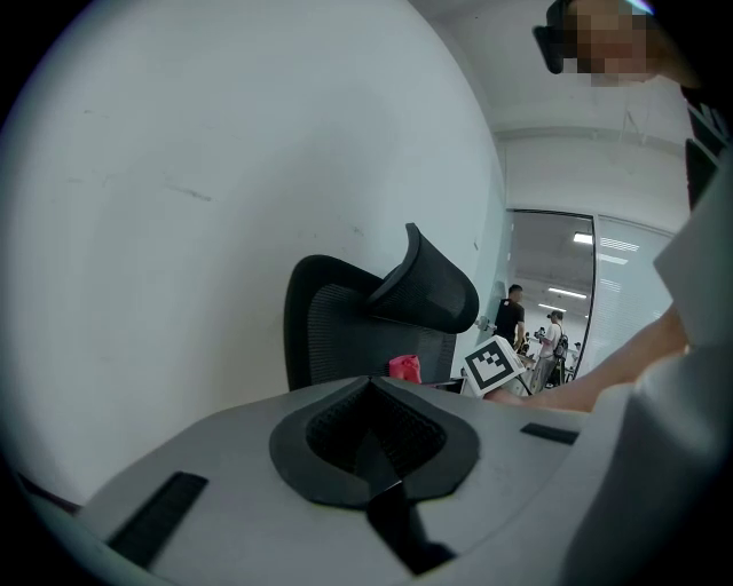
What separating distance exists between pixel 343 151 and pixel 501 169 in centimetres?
188.3

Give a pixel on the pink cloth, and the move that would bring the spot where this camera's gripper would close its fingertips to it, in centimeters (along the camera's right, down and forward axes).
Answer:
(403,367), offset (6.0, 8.9, 19.6)

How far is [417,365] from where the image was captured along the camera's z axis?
1.024 ft

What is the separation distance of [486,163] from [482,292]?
93.3 cm

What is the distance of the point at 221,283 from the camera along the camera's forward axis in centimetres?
20.2

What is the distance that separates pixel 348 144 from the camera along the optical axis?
0.293m

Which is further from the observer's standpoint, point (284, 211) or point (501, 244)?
point (501, 244)

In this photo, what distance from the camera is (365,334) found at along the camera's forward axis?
289mm

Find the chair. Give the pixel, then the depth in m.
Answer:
(345, 333), 0.263 m

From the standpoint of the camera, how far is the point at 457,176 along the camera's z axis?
0.626m

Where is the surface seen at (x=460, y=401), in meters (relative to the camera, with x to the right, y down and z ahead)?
(0.047, 0.055, 0.072)

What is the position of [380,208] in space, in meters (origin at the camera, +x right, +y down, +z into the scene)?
(0.031, -0.196, 0.379)

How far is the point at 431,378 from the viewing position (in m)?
0.439

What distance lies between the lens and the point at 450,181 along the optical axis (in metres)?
0.590

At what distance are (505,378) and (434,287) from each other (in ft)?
0.704

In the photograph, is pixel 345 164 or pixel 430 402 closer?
pixel 430 402

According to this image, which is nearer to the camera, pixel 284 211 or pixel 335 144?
pixel 284 211

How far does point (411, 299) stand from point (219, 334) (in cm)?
31.1

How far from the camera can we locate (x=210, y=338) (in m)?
0.195
